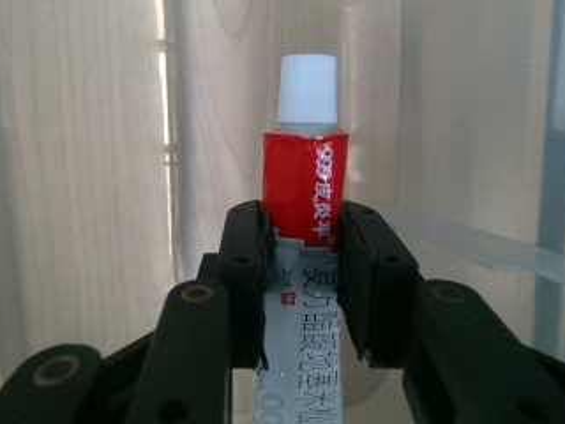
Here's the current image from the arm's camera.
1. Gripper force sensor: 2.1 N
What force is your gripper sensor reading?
My gripper force sensor is reading 2.1 N.
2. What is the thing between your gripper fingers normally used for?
It is normally used to hold a cream or ointment that is squeezed out when needed.
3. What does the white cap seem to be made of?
The cap seems to be made of plastic.
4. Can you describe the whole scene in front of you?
My two black gripper fingers are holding a red and silver-grey tube with a white cap and Chinese writing on it. Behind it is a pale surface with a wood-grain look, and a translucent, clear-looking piece is on the right.
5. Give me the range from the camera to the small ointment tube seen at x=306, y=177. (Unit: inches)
3.7
